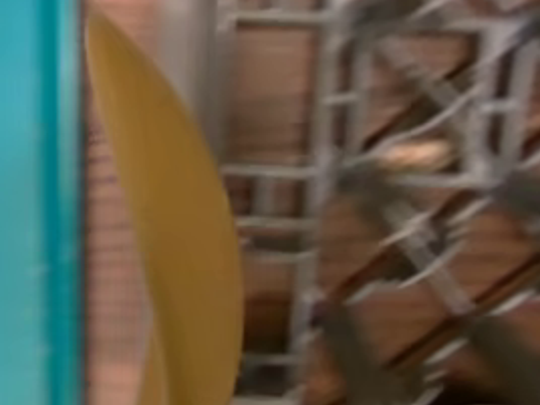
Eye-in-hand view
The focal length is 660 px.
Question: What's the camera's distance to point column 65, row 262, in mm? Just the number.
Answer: 246

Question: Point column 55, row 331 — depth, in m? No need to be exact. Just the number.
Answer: 0.25

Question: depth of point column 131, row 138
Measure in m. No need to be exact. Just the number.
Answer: 0.07

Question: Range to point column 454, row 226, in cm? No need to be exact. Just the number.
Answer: 25

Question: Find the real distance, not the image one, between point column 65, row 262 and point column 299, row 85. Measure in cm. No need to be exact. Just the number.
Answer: 11

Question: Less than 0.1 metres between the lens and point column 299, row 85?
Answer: No.

